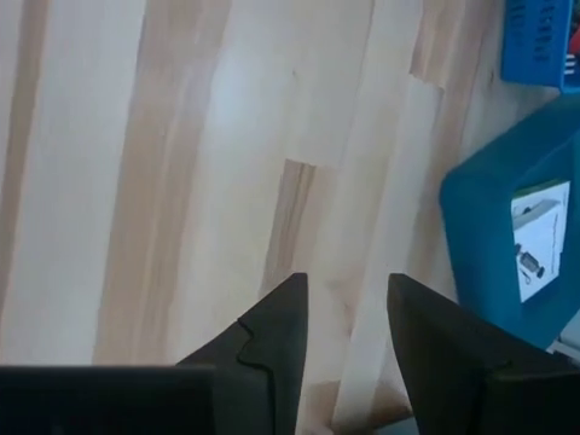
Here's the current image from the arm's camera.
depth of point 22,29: 6.5 in.
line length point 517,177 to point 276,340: 10.5 in.
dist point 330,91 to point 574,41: 9.0 in.
